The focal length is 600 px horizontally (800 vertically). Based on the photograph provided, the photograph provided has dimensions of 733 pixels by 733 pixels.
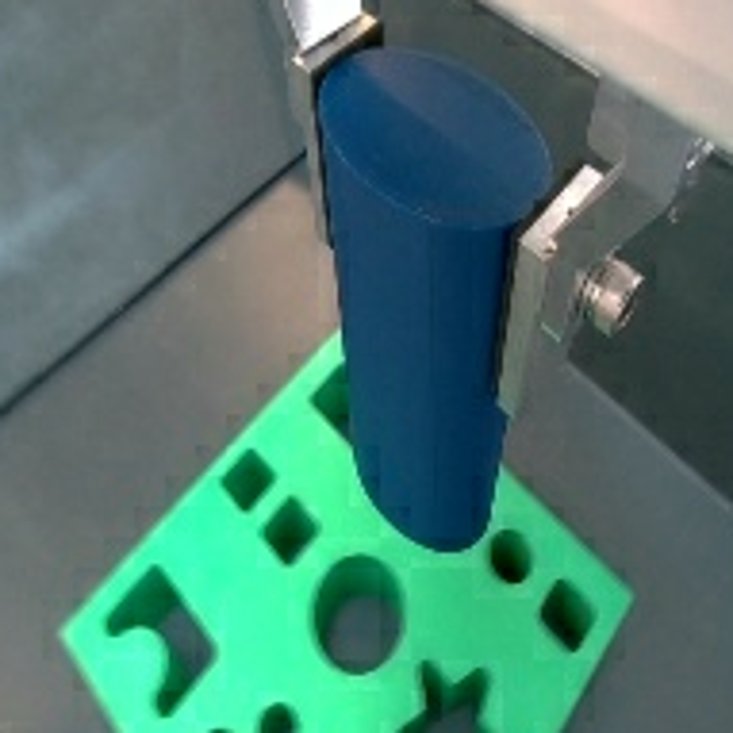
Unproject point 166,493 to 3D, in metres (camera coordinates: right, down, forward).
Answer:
(-0.142, 0.068, 0.431)

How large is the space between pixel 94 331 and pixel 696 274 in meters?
0.45

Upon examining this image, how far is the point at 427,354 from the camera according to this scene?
0.428 feet

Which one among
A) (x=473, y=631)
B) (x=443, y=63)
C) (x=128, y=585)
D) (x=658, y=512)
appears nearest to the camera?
(x=443, y=63)

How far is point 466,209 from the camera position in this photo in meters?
0.11

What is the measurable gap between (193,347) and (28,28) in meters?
0.22

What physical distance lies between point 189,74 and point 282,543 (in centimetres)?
33.3

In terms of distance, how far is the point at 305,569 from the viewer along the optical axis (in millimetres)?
347

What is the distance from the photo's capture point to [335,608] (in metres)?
0.38

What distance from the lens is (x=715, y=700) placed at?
0.34 meters

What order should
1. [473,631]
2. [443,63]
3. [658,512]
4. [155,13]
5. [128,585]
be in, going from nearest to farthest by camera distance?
1. [443,63]
2. [473,631]
3. [128,585]
4. [658,512]
5. [155,13]

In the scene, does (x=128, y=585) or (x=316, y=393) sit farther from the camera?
(x=316, y=393)

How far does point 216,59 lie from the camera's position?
55.2 cm

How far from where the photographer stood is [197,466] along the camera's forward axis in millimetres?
440

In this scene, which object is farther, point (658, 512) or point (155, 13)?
point (155, 13)

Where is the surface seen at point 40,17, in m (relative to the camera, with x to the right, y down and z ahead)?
(-0.249, -0.200, 0.482)

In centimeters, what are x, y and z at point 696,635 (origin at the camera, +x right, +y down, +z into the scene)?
(21.1, 12.9, 36.2)

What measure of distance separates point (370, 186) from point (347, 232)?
14mm

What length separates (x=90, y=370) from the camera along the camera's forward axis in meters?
0.48

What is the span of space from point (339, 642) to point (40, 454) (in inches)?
9.87

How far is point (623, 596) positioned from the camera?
1.076ft

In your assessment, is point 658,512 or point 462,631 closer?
point 462,631

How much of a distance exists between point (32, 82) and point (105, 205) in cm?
8.1
